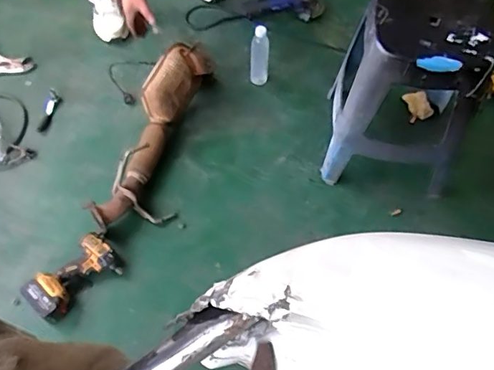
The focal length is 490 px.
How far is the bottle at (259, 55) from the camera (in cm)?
158.7
